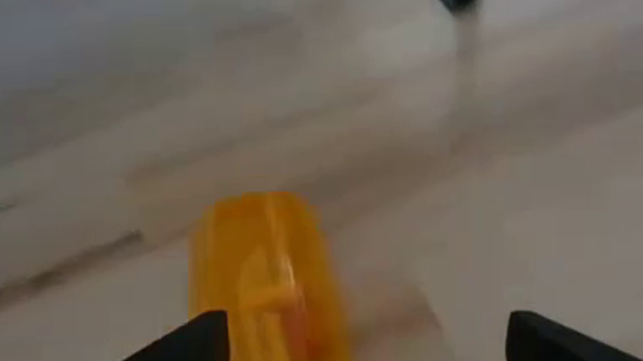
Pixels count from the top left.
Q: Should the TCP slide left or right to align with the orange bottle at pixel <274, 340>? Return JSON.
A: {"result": "left"}
